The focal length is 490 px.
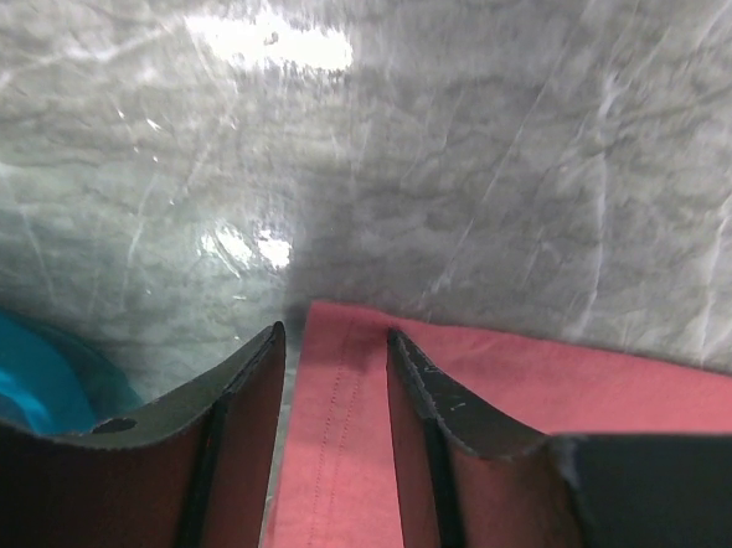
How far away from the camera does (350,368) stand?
16.3 centimetres

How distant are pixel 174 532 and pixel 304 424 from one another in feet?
0.36

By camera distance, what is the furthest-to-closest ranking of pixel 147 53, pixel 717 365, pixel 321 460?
1. pixel 321 460
2. pixel 717 365
3. pixel 147 53

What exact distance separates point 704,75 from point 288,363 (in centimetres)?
14.2

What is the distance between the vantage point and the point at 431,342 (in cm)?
15.6

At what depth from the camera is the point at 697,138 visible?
128 millimetres

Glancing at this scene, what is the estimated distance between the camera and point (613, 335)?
152 mm

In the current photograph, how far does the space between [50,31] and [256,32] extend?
5.6 cm

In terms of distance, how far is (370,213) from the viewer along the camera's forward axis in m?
0.14

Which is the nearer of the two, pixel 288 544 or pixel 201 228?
pixel 201 228

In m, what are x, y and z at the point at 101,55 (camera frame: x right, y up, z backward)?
(-0.071, 0.059, -0.128)

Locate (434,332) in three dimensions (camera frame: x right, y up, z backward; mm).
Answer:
(22, -19, -155)

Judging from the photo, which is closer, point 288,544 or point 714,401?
point 714,401

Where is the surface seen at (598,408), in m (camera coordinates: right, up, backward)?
(0.078, -0.045, -0.162)

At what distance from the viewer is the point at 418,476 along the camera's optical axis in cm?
7.7

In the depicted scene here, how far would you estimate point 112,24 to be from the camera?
4.91 inches

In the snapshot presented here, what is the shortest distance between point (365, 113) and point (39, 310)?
0.13m

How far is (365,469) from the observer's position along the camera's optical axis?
0.589ft

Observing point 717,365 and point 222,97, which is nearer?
point 222,97

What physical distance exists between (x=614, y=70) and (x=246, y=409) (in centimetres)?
12.0

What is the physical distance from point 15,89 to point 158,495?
0.13 meters

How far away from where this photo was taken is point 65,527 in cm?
4.3

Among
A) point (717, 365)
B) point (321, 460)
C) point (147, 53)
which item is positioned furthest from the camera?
point (321, 460)
